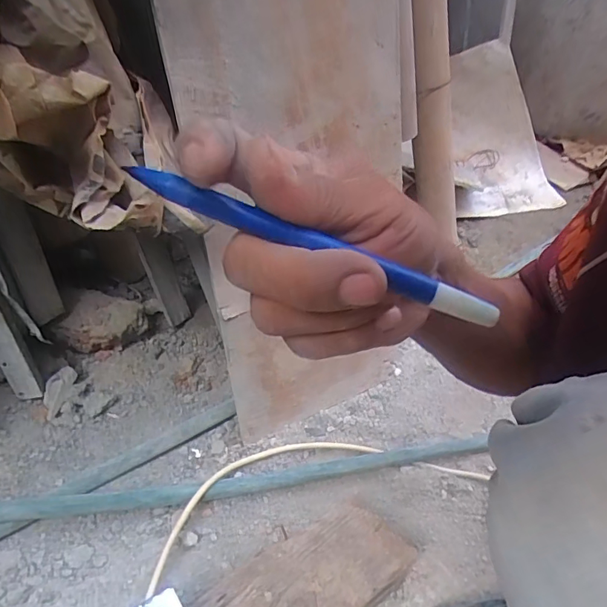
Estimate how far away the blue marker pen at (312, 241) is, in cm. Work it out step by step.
Edge pixels: (122, 167), (497, 319)
True span across the line of sight ≈ 13.7 cm
Span in the image = √((497 - 122)² + (319 - 167)²) = 405 px
Focal length ≈ 480 px
Depth = focal length × true span / span in the image = 480 × 13.7 / 405 = 16.2 cm
